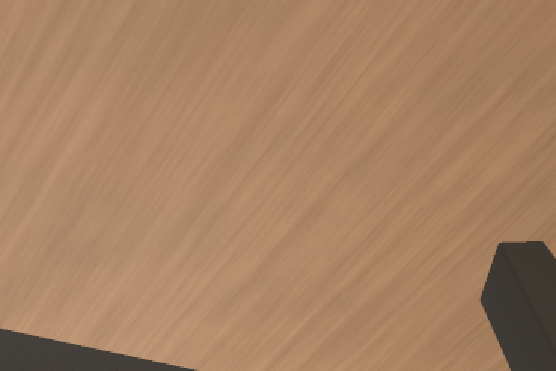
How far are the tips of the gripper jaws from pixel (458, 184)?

198 millimeters

